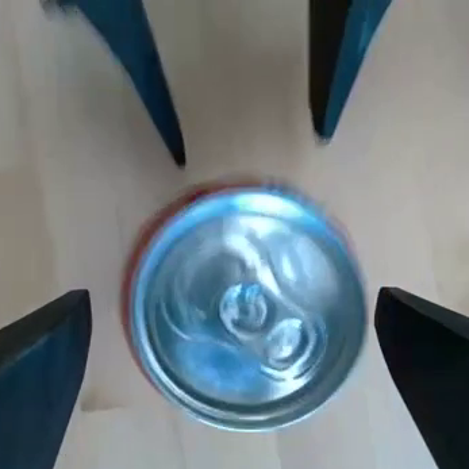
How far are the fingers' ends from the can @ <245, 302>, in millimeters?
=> Around 9 mm, I'd say.
